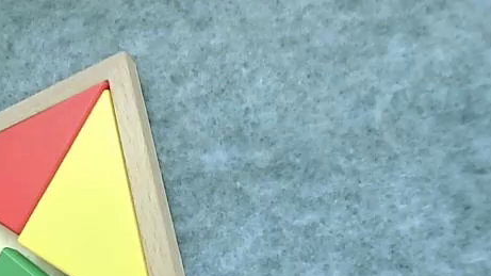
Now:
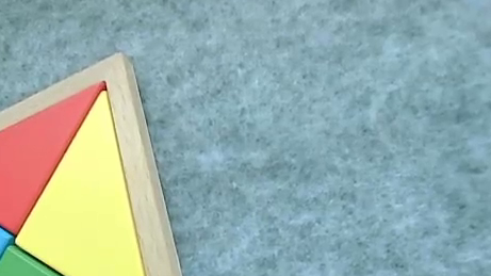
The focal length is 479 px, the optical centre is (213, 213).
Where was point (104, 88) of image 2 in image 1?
[107, 87]
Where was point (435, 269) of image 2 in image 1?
[439, 269]
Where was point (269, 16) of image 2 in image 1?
[274, 15]
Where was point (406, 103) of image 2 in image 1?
[411, 104]
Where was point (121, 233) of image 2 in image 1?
[125, 233]
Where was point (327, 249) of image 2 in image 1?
[331, 250]
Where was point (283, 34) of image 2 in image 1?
[288, 34]
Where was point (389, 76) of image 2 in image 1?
[394, 76]
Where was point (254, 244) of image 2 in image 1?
[257, 244]
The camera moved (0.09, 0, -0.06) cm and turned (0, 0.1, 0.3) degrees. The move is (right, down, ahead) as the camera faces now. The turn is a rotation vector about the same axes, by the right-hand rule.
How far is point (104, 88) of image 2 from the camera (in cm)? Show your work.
In image 1: (107, 87)
Lens distortion: small
Without the rotation = (107, 87) rotated by (0, -0.1, -0.3) degrees = (105, 88)
Shift in x = 105 - 104 = 1 px, too small to triangulate
Depth by eye ~ 18.5 cm
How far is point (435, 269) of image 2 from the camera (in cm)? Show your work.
In image 1: (439, 269)
Lens distortion: small
Without the rotation = (439, 269) rotated by (0, -0.1, -0.3) degrees = (438, 268)
Shift in x = 438 - 435 = 3 px, too small to triangulate
Depth by eye ~ 13.7 cm
